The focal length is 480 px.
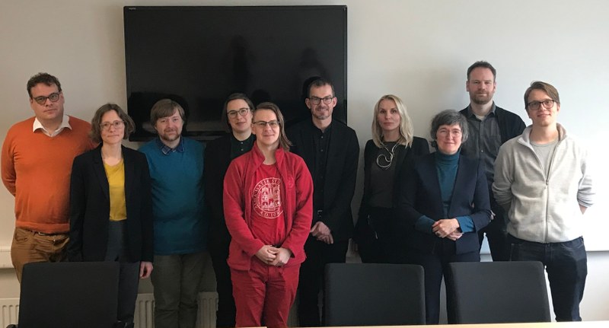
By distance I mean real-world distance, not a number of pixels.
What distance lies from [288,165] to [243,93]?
825mm

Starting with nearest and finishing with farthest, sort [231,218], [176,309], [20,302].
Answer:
1. [20,302]
2. [231,218]
3. [176,309]

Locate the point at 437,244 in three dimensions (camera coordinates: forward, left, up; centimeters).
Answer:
(256, -71, -43)

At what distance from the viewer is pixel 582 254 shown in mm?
2664

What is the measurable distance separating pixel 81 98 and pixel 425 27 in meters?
2.32

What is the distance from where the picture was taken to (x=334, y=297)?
2.03 m

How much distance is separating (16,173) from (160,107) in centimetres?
92

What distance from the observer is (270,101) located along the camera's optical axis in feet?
10.5

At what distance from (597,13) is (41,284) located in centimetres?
366

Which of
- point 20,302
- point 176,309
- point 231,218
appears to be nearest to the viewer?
point 20,302

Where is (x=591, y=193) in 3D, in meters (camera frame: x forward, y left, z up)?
(2.72, -1.62, -0.17)

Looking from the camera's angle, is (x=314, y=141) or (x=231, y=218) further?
(x=314, y=141)

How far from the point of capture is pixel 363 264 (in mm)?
2105

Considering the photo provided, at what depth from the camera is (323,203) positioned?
291 cm

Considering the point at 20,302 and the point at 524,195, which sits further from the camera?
the point at 524,195

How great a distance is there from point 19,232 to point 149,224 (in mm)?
800

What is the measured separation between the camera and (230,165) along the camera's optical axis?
2.53 m

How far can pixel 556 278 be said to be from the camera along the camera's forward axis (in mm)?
2691

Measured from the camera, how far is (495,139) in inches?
120

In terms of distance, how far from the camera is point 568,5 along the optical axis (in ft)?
10.7

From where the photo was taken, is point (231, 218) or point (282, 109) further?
point (282, 109)

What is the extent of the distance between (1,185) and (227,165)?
5.28 feet

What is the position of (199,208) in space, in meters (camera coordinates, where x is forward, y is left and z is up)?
(2.81, 0.61, -0.26)
